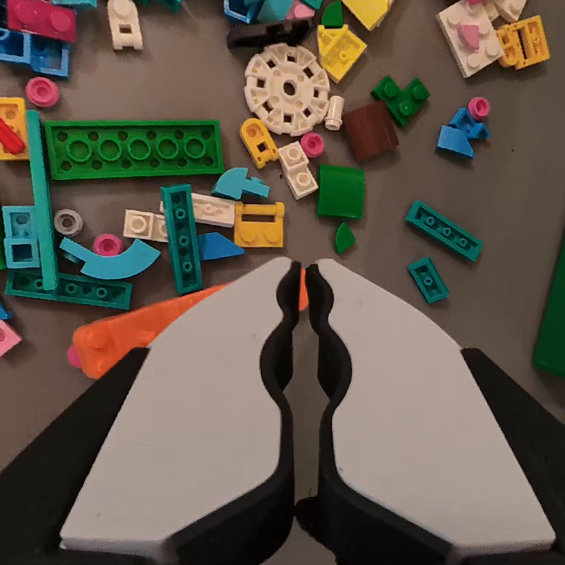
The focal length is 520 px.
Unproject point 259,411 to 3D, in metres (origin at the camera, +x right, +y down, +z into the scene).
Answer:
(-0.003, 0.021, 0.082)

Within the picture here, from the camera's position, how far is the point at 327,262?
0.123 meters

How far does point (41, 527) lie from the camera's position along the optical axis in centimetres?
6.7

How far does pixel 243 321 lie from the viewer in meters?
0.103

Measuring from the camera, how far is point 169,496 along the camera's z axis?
0.070 m

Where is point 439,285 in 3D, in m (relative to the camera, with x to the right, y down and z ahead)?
(0.057, 0.001, 0.185)

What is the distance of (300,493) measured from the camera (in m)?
0.181

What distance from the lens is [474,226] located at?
19.6 centimetres

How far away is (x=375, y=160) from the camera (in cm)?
18.3

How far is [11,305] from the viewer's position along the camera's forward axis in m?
0.151

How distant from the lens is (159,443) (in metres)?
0.078

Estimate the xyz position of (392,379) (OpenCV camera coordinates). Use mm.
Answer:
(19, 17, 87)
